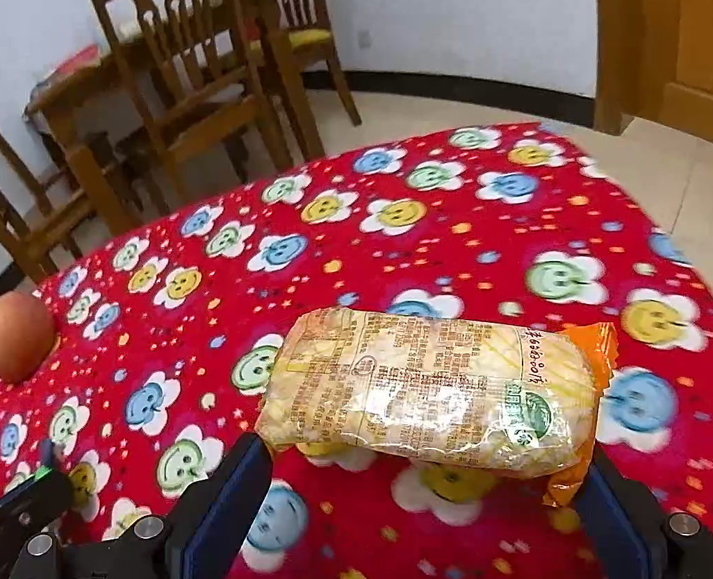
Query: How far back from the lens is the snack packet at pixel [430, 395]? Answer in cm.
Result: 9.8 cm.
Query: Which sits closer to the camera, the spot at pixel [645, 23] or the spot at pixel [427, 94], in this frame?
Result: The spot at pixel [645, 23].
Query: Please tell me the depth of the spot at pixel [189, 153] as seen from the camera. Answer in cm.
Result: 107.3 cm.
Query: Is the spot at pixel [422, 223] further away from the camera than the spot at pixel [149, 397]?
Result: Yes.
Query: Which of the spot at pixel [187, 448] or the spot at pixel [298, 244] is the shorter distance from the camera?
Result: The spot at pixel [187, 448].
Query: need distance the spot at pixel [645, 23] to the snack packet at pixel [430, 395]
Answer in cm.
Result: 173.0 cm.
